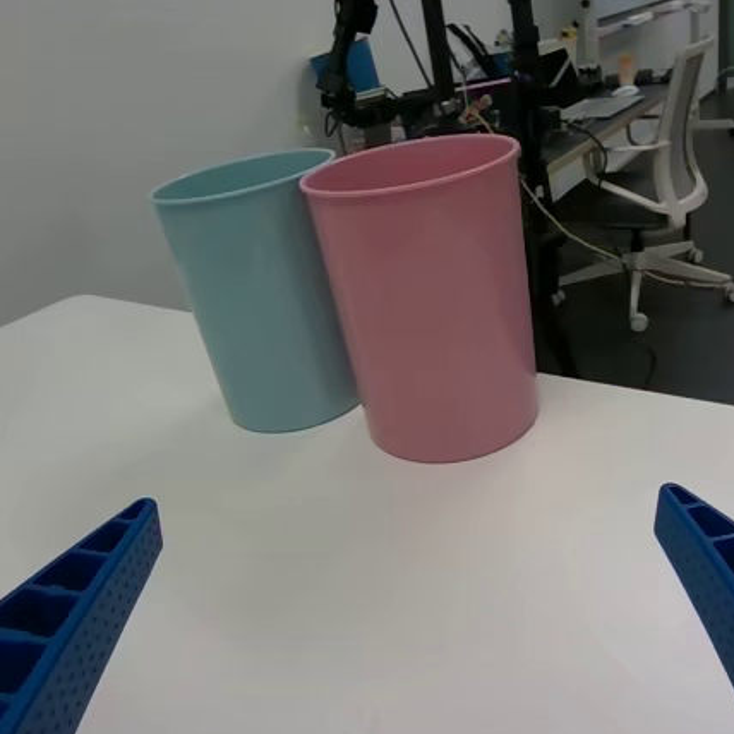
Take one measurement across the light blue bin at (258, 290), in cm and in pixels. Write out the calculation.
Actual size: about 26.4 cm
Opposite edges: (241, 160), (275, 432)
Apparent size = sqrt((275 - 241)^2 + (432 - 160)^2) = 274 px
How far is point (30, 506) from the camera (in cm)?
57.1
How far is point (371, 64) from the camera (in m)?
2.132
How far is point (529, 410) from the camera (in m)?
0.542
